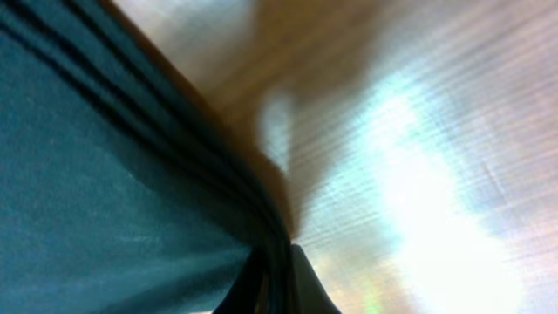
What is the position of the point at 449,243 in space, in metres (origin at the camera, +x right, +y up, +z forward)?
(0.062, -0.031, 0.100)

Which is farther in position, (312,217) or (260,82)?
(312,217)

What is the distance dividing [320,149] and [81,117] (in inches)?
2.75

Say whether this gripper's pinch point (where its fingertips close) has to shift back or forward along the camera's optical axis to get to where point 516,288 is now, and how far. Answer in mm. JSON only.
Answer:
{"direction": "forward", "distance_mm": 24}

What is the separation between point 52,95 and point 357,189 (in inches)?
3.61

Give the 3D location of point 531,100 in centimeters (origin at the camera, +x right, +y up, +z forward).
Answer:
(5.8, 1.3, 6.4)

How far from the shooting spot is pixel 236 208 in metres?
0.092

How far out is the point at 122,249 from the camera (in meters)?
0.109

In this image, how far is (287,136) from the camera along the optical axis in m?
0.072

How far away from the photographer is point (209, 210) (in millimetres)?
94

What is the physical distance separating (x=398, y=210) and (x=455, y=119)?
0.034 m

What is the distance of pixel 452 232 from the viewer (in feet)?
0.315

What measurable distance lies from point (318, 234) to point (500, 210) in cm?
5.8

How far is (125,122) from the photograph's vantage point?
83mm

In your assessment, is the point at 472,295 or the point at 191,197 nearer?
the point at 191,197

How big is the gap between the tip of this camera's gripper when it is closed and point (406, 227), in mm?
45

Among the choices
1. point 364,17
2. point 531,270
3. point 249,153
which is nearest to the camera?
point 364,17

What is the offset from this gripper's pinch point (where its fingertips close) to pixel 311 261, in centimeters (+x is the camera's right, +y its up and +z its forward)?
(1.4, -0.6, 1.6)

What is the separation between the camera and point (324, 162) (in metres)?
0.078

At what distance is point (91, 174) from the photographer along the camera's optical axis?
0.302 ft

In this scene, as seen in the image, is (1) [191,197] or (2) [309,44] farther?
(1) [191,197]

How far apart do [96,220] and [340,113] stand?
0.094 metres

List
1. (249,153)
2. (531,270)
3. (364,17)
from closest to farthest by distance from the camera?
(364,17) → (249,153) → (531,270)

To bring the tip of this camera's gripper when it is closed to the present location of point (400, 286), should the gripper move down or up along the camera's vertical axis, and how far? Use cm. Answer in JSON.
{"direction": "down", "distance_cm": 2.2}

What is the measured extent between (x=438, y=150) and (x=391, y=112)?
0.062 ft

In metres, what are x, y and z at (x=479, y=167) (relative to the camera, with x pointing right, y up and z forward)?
(0.056, -0.003, 0.077)

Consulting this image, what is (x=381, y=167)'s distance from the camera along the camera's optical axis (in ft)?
0.257
